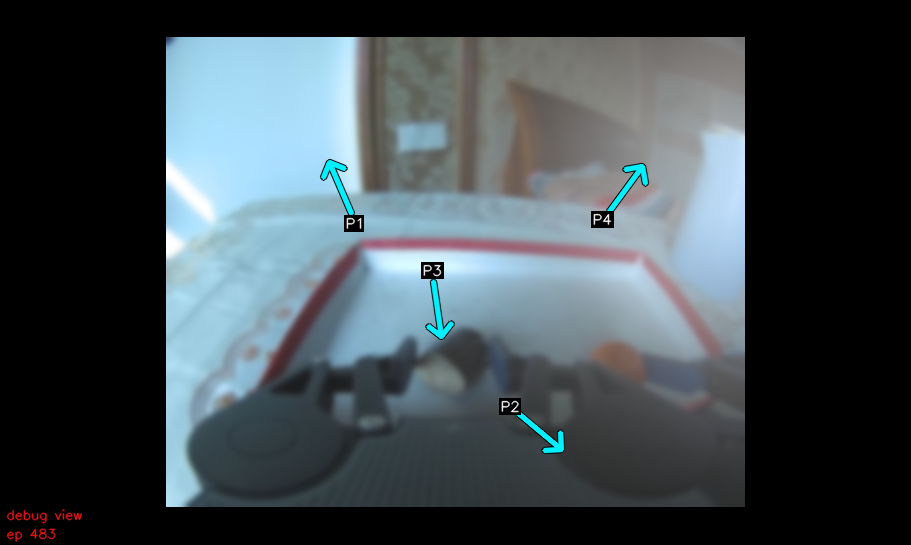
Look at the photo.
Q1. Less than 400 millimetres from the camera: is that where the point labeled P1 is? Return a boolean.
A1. false

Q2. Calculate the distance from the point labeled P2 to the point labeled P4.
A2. 2772 millimetres or so.

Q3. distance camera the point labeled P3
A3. Estimated at 199 millimetres.

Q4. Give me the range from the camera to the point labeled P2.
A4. 48 millimetres from the camera.

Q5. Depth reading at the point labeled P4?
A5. It's about 1915 millimetres away.

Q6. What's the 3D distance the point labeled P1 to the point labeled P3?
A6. Around 711 millimetres, point to point.

